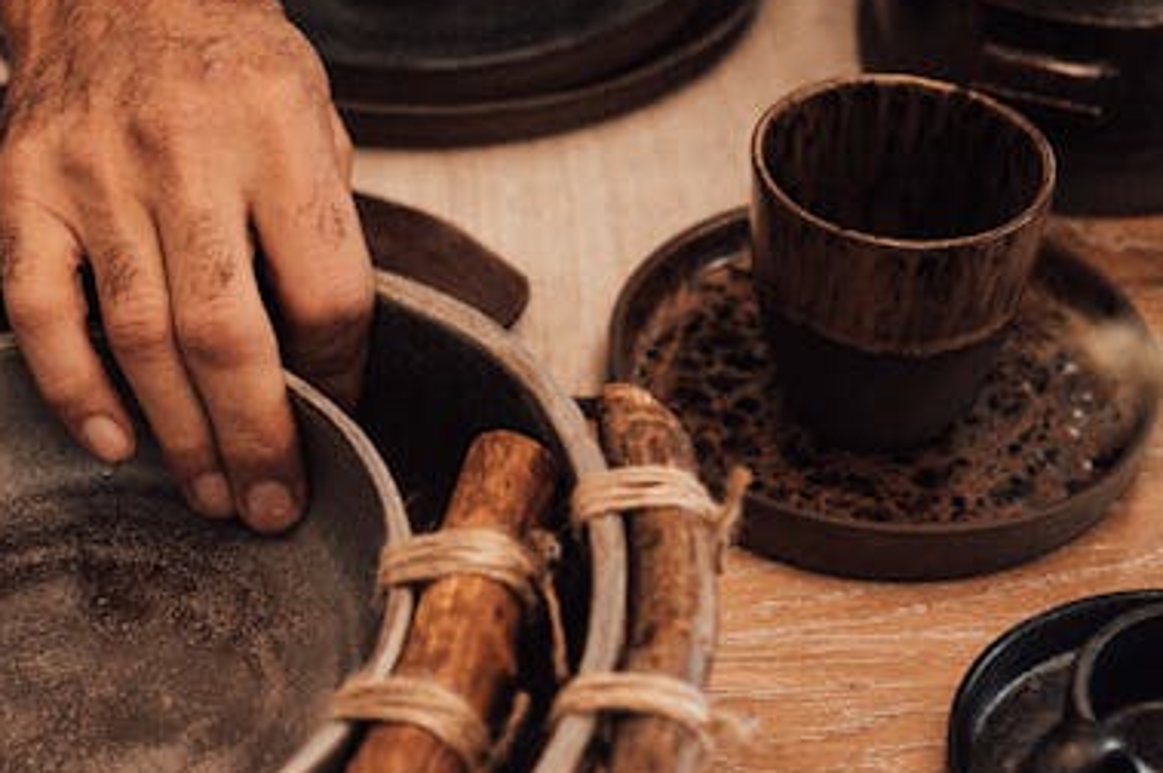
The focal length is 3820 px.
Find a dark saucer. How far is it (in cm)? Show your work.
Pixel: (940, 489)
Endpoints: (609, 369), (1139, 452)
Apparent size = √((1139 - 609)² + (452 - 369)²) = 536 px
True size ≈ 14.1 cm
Distance = focal length · true size / apparent size = 3820 · 14.1 / 536 = 100.5 cm
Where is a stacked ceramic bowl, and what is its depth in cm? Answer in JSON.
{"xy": [53, 728], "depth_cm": 90.9}
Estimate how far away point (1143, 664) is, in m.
0.907
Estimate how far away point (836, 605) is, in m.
0.961
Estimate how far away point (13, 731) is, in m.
0.909
